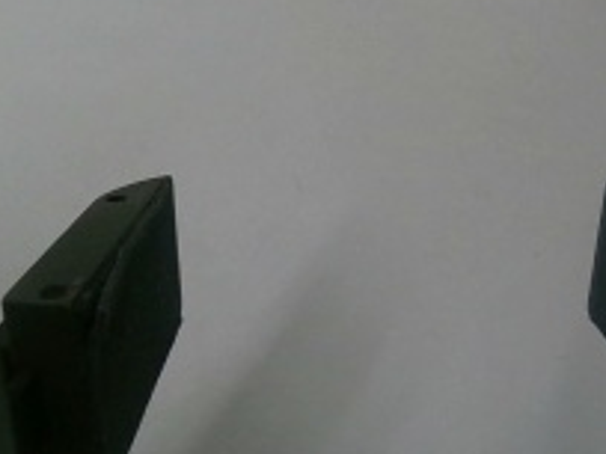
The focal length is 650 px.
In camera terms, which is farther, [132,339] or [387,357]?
[387,357]

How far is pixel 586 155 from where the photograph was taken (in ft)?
0.658

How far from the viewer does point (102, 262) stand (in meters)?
0.075

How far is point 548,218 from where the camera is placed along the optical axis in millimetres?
185

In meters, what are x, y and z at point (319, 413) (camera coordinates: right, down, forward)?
(0.004, 0.042, 0.144)

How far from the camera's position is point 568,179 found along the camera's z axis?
194 millimetres

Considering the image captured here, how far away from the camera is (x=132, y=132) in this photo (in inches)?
7.09

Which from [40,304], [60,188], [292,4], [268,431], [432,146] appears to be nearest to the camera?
[40,304]

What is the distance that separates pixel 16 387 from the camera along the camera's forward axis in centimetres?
6.9

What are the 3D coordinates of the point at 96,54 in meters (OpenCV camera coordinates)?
(-0.062, -0.052, 0.194)

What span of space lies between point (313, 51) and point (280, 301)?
0.299 feet

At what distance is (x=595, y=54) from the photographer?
22.9 centimetres

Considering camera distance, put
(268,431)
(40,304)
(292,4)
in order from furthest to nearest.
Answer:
(292,4)
(268,431)
(40,304)

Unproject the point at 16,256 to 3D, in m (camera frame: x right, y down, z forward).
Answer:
(-0.068, 0.007, 0.155)

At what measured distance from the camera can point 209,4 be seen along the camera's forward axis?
0.214 m

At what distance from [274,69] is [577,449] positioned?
5.33 inches

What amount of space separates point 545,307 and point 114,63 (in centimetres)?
14.1

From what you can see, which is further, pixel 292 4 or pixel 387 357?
pixel 292 4

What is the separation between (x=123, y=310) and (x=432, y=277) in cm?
10.6

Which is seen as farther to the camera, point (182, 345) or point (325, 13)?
point (325, 13)

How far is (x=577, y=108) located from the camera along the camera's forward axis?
212 millimetres

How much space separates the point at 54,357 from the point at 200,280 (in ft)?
0.290

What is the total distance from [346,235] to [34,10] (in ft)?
0.401
